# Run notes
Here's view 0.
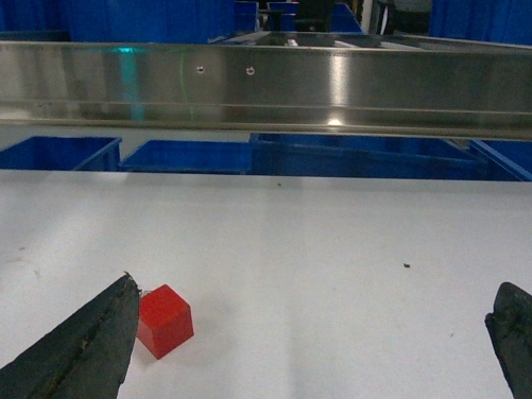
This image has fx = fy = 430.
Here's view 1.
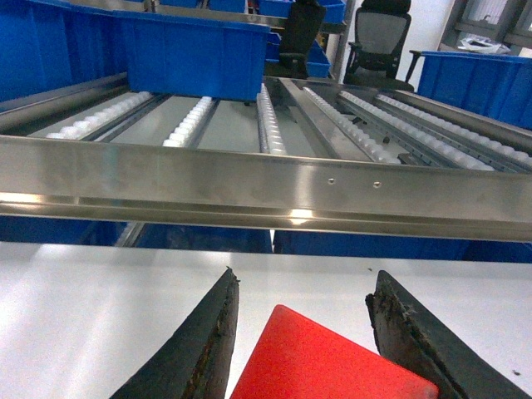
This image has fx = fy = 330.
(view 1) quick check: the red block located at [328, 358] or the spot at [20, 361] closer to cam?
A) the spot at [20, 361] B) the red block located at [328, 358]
B)
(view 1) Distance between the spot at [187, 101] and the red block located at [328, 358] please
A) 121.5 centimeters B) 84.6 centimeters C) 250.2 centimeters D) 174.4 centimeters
B)
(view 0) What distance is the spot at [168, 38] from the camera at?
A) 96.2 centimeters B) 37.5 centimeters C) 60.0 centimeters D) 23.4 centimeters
A)
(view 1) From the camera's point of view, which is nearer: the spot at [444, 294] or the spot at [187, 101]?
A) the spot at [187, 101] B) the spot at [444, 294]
B)
